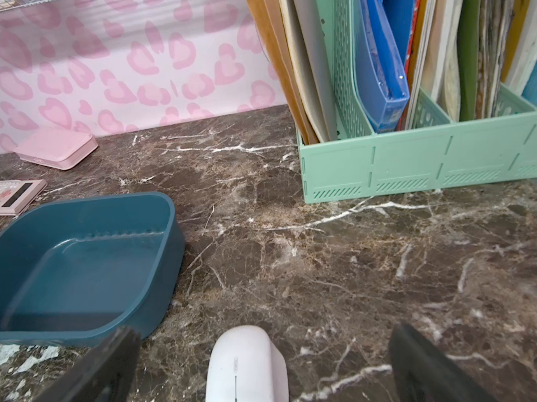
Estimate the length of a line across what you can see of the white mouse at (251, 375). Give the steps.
Actual size ≈ 6.8 cm
Endpoints: (207, 375), (286, 375)
Apparent size = 286 − 207 = 79 px
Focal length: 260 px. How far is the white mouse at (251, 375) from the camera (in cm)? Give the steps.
Depth = focal length × actual size / apparent size = 260 × 6.8 / 79 = 22.4 cm
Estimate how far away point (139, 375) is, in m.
0.257
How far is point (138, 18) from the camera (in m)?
0.499
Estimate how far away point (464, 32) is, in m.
0.276
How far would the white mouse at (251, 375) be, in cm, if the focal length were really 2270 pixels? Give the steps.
Depth = focal length × actual size / apparent size = 2270 × 6.8 / 79 = 195.4 cm
